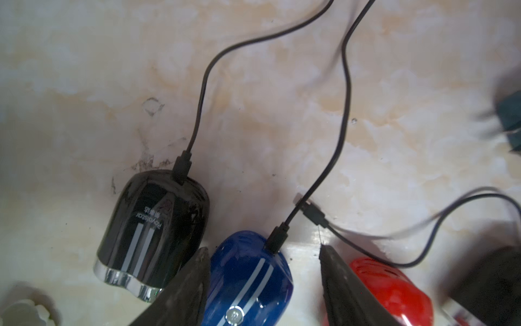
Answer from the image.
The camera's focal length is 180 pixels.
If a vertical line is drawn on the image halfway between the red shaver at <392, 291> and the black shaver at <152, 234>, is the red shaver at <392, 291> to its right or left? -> right
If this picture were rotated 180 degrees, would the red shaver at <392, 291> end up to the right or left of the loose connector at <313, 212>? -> left
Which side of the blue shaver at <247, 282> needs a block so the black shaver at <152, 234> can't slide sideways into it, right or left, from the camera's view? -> left
